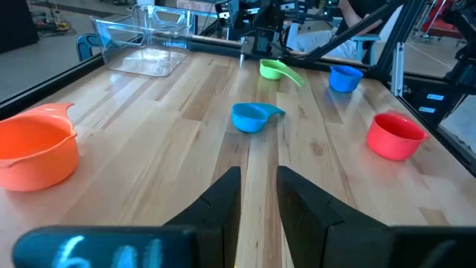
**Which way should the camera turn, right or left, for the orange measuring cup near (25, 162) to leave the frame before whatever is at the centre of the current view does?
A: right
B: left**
A

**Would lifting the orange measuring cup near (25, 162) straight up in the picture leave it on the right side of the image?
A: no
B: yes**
A

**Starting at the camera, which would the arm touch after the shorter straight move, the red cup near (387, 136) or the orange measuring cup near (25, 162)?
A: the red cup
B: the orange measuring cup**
B

